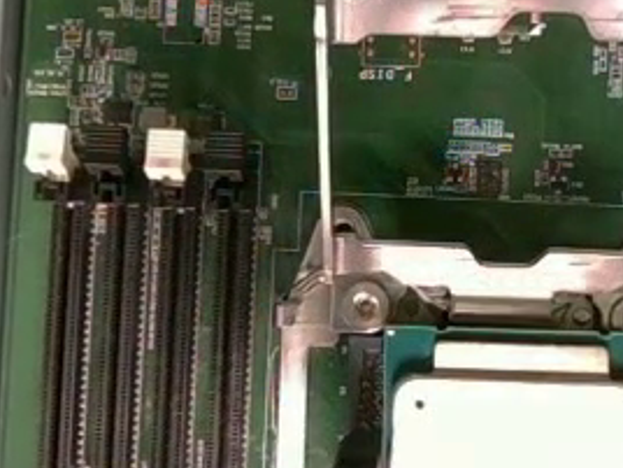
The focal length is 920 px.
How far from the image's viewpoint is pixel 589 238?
0.540 ft

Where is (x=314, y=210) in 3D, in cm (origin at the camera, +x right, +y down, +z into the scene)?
(0.1, -0.4, 16.8)

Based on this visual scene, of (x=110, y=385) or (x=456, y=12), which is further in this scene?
(x=110, y=385)

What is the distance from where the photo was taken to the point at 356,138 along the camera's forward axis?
16.7 cm

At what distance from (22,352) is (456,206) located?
0.274 ft

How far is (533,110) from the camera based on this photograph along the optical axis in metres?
0.16

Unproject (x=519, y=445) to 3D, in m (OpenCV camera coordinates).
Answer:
(0.033, 0.033, 0.149)

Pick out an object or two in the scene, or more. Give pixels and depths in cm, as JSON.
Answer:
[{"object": "cpu cover", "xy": [559, 8], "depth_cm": 11.4}]

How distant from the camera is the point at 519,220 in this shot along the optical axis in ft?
0.54

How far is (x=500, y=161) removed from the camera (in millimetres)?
165

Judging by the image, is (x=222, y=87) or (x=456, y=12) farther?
(x=222, y=87)

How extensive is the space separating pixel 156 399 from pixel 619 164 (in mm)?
93

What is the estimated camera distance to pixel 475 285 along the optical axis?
0.16 m

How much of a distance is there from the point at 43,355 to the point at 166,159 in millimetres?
47

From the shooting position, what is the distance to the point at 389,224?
6.59 inches

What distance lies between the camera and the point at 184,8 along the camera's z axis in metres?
0.17
